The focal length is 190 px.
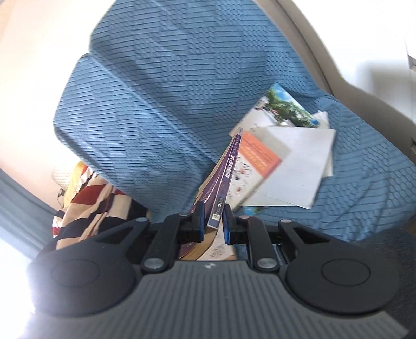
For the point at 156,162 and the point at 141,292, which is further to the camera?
the point at 156,162

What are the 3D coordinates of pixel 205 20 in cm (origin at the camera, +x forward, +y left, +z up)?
(32.7, 1.3, 30.0)

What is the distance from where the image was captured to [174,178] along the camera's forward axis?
0.593m

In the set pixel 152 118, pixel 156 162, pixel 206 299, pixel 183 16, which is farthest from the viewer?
pixel 156 162

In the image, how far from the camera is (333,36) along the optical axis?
0.289 metres

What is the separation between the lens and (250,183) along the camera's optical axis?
1.266 feet

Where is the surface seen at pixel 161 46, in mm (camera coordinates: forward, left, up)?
(359, 111, 254)

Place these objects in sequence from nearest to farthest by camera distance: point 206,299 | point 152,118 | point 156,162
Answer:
point 206,299, point 152,118, point 156,162

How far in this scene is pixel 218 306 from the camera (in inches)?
1.48

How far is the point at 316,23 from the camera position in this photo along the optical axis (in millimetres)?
299

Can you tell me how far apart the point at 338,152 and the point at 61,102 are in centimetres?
72.2

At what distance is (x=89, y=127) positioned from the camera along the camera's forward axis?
0.495 meters

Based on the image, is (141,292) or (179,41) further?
(179,41)

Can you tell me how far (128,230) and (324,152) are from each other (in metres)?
0.322

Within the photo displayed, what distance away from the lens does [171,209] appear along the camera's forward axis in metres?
0.587

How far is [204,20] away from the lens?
1.070 feet

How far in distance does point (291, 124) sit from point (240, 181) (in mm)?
166

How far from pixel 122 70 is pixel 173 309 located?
1.535ft

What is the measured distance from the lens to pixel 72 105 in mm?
447

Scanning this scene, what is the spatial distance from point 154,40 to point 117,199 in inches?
22.72

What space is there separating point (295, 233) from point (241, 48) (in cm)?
40.3

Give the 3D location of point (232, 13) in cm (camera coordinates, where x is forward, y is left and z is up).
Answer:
(31.5, -4.3, 31.3)
